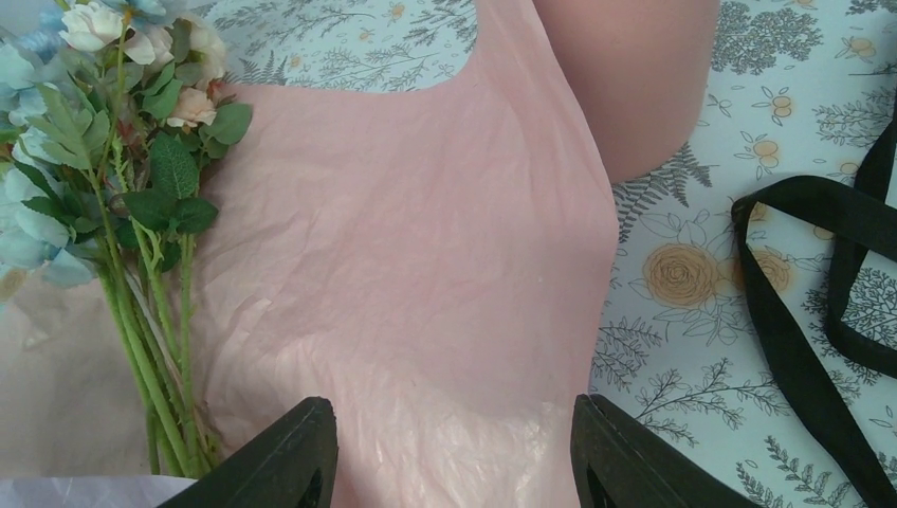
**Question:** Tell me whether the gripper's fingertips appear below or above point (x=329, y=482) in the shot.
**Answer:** In the shot, the gripper's fingertips are above point (x=329, y=482).

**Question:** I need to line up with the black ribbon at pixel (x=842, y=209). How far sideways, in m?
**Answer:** Roughly 0.202 metres right.

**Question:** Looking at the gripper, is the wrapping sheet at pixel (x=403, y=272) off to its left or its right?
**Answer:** Left, that's it.

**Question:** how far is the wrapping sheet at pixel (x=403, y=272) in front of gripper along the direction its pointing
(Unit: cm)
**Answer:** Roughly 20.8 centimetres.

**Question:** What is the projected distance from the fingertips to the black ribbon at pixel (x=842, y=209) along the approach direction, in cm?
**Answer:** I'd say 16.0 centimetres.

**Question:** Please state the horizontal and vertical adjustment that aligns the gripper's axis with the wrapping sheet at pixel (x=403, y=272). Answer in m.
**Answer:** The gripper should go 0.040 metres left and 0.072 metres down.

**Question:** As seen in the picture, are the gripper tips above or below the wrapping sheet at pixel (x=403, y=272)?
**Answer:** The gripper tips appear below the wrapping sheet at pixel (x=403, y=272) in the picture.

